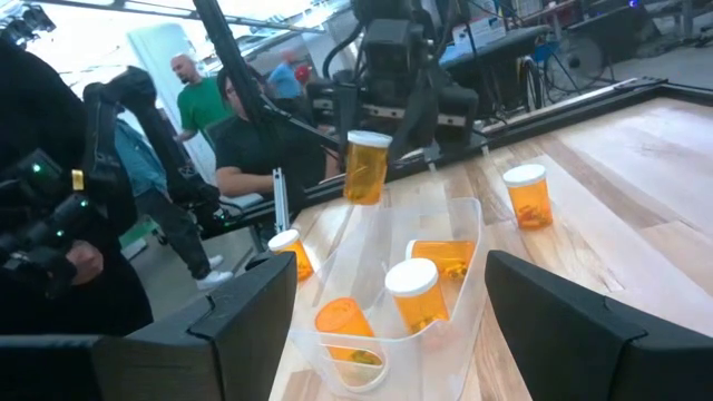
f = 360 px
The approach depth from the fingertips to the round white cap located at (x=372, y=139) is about 0.23 m.
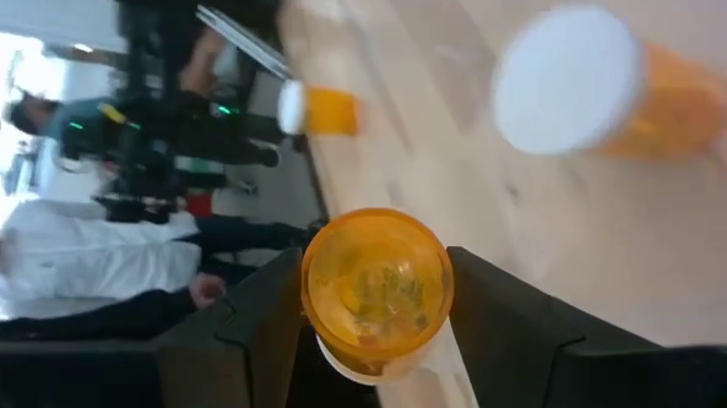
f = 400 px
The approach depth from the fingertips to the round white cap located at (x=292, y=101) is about 0.25 m.
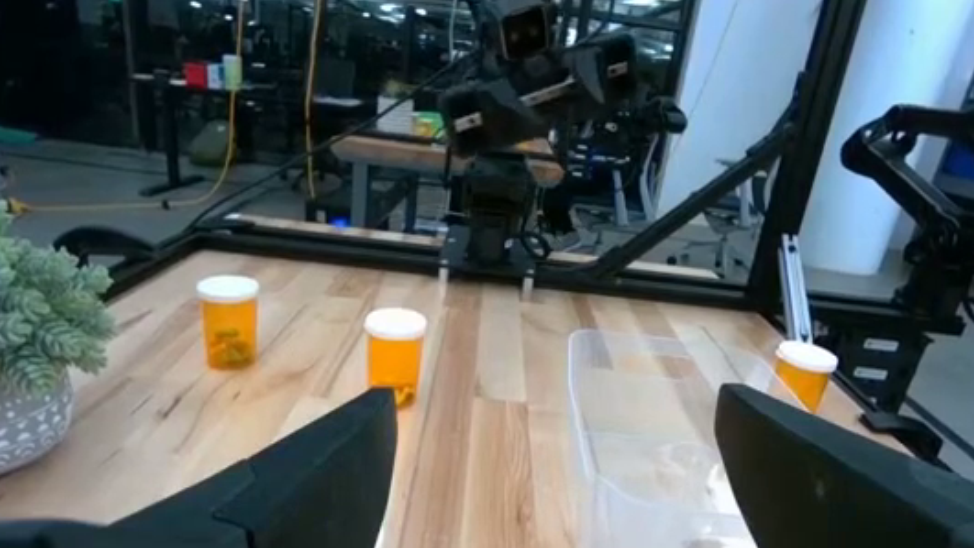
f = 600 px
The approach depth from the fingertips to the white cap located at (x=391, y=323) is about 0.33 m.
